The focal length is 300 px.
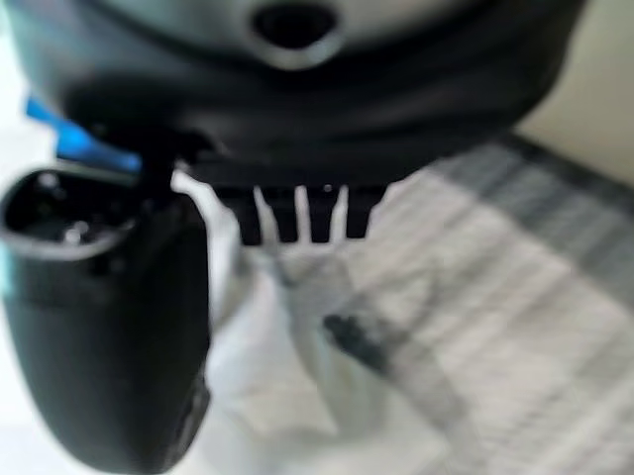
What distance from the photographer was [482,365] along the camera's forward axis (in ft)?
0.598

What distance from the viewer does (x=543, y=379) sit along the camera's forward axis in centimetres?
17.1

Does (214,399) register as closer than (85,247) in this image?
No

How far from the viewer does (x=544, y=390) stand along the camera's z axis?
0.169 m

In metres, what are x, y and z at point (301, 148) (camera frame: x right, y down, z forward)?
(-0.003, -0.022, 0.066)

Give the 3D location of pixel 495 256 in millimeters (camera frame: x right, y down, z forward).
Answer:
(122, 6, 204)

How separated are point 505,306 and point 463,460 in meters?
0.094

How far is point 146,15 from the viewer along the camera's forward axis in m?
0.043

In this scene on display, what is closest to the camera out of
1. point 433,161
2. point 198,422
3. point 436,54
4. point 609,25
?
point 436,54

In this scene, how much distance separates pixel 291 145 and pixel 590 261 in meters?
0.217

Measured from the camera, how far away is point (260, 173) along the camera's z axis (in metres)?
0.077

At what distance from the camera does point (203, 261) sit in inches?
3.07

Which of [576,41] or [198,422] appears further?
[576,41]

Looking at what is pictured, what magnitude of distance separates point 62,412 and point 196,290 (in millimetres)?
39

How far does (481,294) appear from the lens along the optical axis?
0.197 metres

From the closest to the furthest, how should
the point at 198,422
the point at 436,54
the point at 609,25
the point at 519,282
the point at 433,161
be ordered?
the point at 436,54, the point at 433,161, the point at 198,422, the point at 609,25, the point at 519,282

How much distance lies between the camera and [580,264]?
0.187 m

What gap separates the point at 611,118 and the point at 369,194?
0.184 metres

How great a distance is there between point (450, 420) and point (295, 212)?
6.18 inches

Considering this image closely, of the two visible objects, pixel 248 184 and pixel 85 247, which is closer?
pixel 85 247

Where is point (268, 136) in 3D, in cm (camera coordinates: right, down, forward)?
(-1.0, -2.3, 6.1)

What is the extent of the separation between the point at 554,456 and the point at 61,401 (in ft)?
0.720

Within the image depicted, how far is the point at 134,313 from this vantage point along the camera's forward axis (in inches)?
2.44
